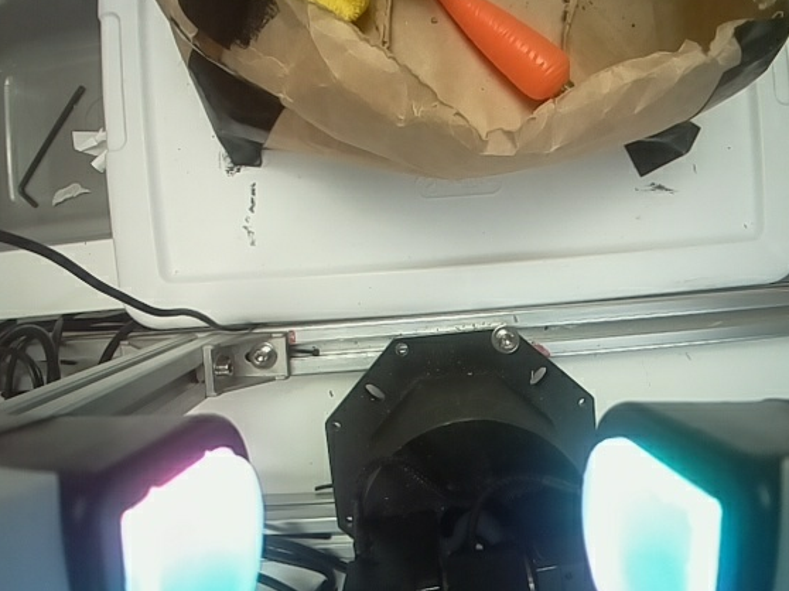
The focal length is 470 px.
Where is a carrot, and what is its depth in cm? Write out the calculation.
Pixel: (521, 53)
Edge pixels: (481, 51), (511, 14)
Size in the image = √((511 - 481)² + (51 - 14)²) = 48 px
Real size ≈ 2.5 cm
Depth = focal length × real size / size in the image = 470 × 2.5 / 48 = 24.5 cm
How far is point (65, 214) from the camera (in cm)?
35.7
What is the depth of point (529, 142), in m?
0.16
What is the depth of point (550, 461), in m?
0.21
